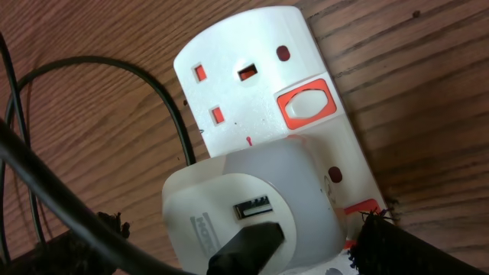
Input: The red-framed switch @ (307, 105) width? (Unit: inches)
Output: Best guess: 0.6 in.
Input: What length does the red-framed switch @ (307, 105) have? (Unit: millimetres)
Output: It measures roughly 22 mm.
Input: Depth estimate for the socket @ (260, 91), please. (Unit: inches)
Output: The camera is 4.3 in from the socket @ (260, 91).
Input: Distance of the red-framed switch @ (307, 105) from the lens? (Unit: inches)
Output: Maybe 4.0 in.
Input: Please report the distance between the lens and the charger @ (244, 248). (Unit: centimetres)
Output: It's 6.5 cm away.
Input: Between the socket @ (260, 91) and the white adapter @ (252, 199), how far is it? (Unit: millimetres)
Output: About 49 mm, straight-line.
